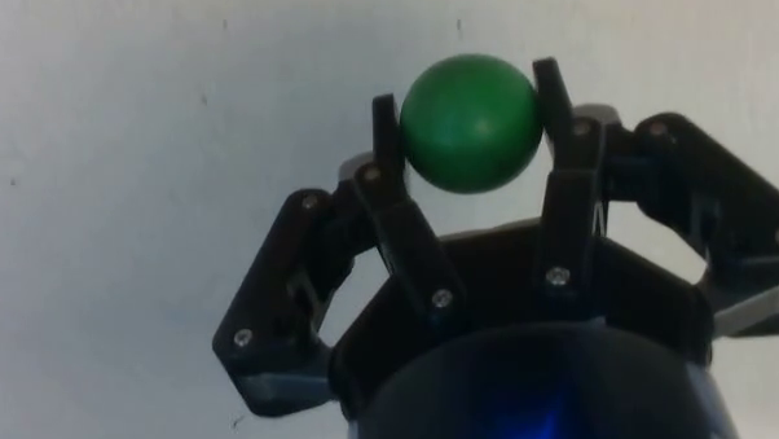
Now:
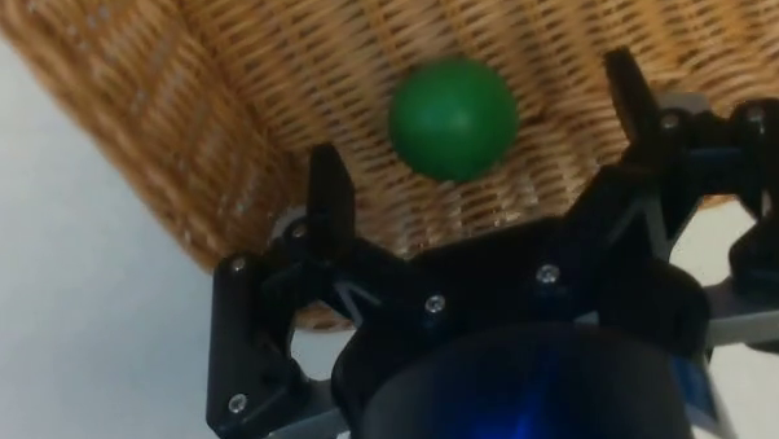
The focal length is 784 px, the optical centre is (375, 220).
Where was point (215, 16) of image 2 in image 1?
out of view
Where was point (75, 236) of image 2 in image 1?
out of view
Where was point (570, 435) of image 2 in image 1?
on the gripper
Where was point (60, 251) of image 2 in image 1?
out of view
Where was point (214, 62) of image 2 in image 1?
out of view
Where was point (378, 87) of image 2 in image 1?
out of view
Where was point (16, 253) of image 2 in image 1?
out of view
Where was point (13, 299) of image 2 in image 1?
out of view
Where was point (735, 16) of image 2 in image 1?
out of view
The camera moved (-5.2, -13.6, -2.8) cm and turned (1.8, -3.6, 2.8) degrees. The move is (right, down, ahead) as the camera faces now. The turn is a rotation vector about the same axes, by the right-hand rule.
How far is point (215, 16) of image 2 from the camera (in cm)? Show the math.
Match in image 1: out of view, so can't triangulate
Depth ≈ 28.1 cm
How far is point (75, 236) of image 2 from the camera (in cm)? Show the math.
Match in image 1: out of view, so can't triangulate
Depth ≈ 35.9 cm
